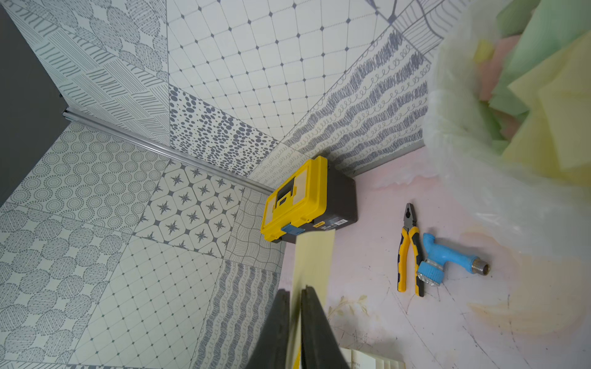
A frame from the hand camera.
1. Find the real distance, not the image one, between the spot at pixel (253, 337) and the spot at pixel (179, 124). (in centimeters)
83.0 centimetres
2. is the spot at pixel (323, 182) behind the spot at pixel (172, 327) depth-wise
Return a boolean.
false
3. In this picture, how far from the camera is the spot at pixel (179, 124)? (in centimeters)
71.0 centimetres
4. Depth of the spot at pixel (253, 337) from the viewer? (in centimeters)
85.4 centimetres
5. Straight-line distance, the spot at pixel (323, 182) to the spot at pixel (172, 327)? (in centimeters)
72.4 centimetres
